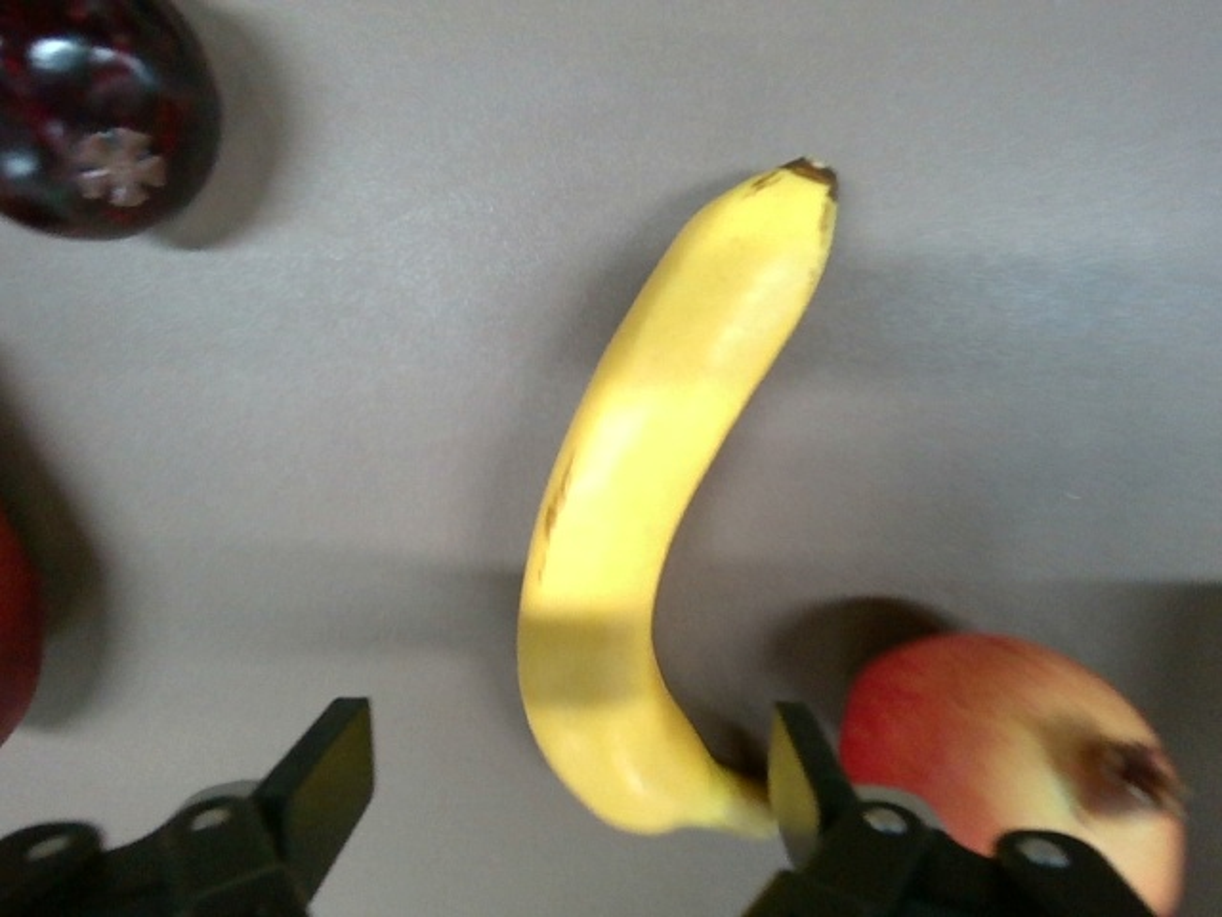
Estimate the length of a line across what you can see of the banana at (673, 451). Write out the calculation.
Physical size ≈ 16.7 cm
Endpoints: (635, 832), (697, 212)
Apparent size = √((697 - 635)² + (832 - 212)²) = 623 px
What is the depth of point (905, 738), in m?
0.178
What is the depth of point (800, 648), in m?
0.226
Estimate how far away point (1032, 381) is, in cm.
20.6
